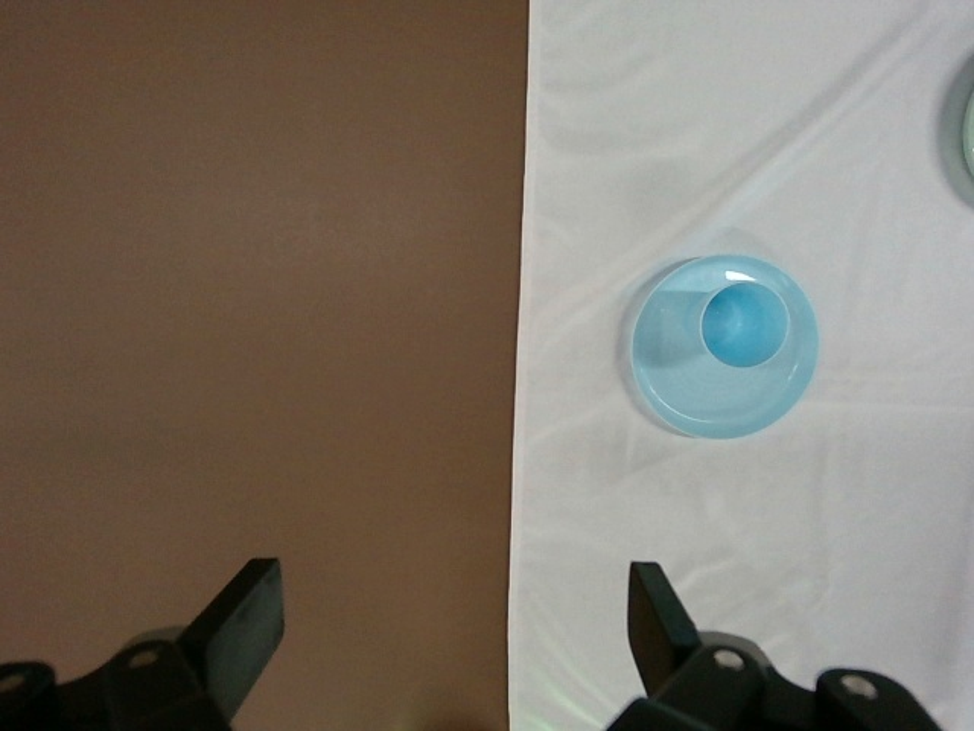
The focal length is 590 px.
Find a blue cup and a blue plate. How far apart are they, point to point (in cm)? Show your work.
Blue cup: pixel (743, 328), depth ≈ 58.6 cm
Blue plate: pixel (685, 393), depth ≈ 60.5 cm
Offset in the image plane ≈ 8.4 cm
Depth offset = 60.5 - 58.6 = 1.9 cm
Distance = √(offset in the image plane² + depth offset²) = √(8.4² + 1.9²) = 8.6 cm
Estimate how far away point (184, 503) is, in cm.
65.2
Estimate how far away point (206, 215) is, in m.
0.60
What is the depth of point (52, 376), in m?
0.64
